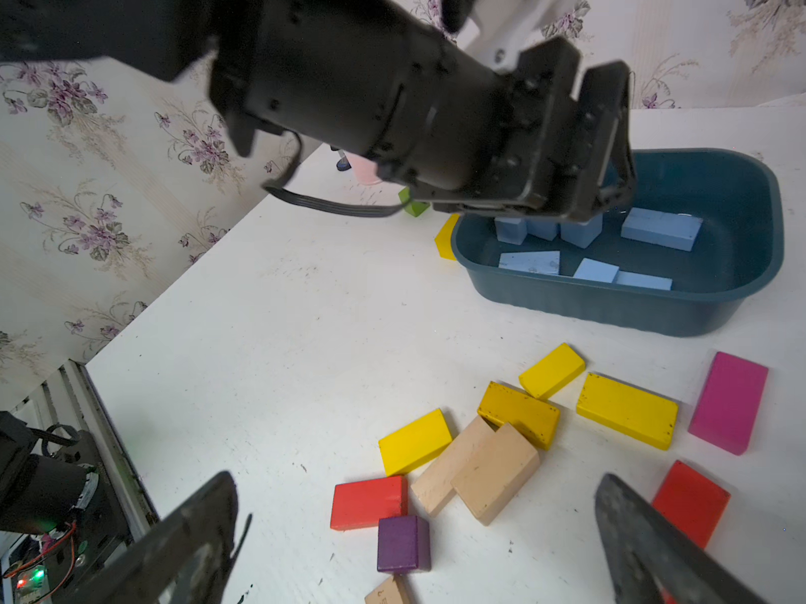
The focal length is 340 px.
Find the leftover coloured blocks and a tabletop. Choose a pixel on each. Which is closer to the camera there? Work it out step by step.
Leftover coloured blocks: pixel (625, 410), depth ≈ 24.9 cm
Tabletop: pixel (298, 340), depth ≈ 42.4 cm
Comparison: 24.9 < 42.4
Closer to the camera: leftover coloured blocks
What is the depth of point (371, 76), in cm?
12.8
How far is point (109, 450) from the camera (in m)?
0.416
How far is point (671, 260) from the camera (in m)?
0.323
